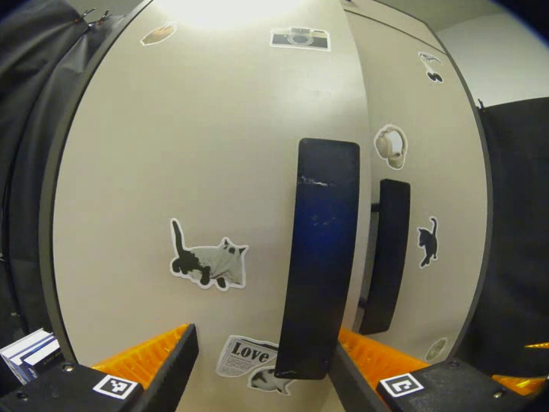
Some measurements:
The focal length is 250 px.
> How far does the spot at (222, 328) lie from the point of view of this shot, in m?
Around 0.133 m.
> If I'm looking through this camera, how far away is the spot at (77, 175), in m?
About 0.144 m.
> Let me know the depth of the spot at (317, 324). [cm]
Depth: 10.7 cm.
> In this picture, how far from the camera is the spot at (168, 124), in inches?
It's 5.9 in away.
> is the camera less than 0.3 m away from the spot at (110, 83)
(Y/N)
Y
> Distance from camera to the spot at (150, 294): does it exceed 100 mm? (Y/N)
Y
